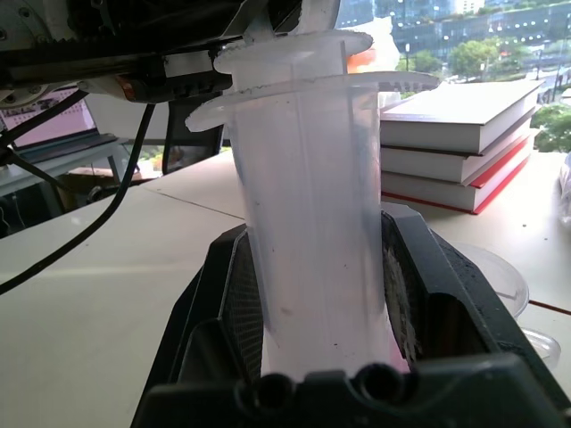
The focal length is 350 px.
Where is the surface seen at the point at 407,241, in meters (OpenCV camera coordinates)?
(0.026, 0.006, 0.073)

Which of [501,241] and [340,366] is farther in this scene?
[501,241]

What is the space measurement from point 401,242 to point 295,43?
0.047 metres

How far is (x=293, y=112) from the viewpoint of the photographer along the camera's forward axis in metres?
0.074

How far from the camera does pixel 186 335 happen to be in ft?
0.199

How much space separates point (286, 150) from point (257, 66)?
0.019 meters

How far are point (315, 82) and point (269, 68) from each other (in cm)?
1.2

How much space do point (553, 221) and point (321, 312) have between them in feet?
1.312

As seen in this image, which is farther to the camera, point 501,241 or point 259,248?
point 501,241

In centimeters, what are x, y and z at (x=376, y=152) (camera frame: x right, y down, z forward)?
(2.2, -1.4, 8.2)

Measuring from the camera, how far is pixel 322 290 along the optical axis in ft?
0.286

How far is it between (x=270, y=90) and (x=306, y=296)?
4.9 cm

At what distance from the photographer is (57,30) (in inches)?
6.04

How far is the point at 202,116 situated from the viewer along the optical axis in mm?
82

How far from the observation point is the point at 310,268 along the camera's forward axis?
8.6 cm

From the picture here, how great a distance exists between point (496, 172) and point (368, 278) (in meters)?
0.414

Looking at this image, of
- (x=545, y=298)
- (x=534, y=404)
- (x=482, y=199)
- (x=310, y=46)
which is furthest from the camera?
(x=482, y=199)

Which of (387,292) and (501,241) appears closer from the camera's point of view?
(387,292)

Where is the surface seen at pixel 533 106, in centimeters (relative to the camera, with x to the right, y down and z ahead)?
(35.6, -15.1, 49.7)

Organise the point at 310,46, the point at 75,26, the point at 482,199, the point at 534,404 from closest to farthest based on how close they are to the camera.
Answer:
the point at 534,404 → the point at 310,46 → the point at 75,26 → the point at 482,199

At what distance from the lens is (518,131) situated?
477 mm

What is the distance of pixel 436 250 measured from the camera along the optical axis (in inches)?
2.71

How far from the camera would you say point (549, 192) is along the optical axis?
437 millimetres
